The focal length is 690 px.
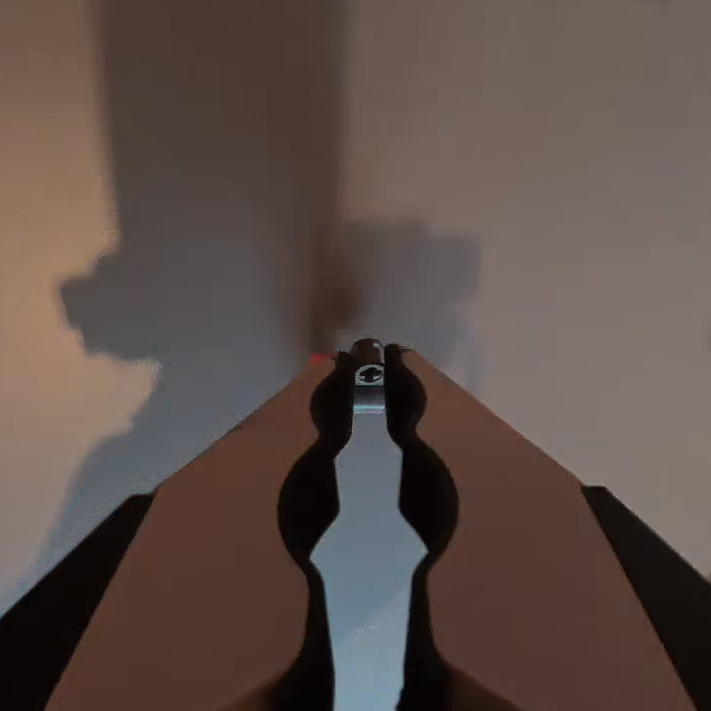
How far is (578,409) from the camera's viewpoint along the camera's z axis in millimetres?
199

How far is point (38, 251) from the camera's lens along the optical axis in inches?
5.91

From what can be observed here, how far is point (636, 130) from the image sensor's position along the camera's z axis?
17.9cm

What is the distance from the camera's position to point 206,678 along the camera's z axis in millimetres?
68

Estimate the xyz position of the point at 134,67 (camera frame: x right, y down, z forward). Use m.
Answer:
(-0.044, -0.056, 0.146)

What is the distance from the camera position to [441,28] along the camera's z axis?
16.0 cm

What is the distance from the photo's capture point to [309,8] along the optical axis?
151mm

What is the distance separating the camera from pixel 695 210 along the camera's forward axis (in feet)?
0.624

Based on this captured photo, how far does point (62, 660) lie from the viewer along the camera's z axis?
7.0cm

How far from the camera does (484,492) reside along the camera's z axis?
0.094 meters
